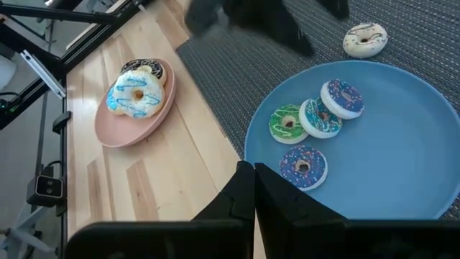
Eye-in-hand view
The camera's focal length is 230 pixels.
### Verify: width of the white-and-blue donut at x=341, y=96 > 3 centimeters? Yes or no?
Yes

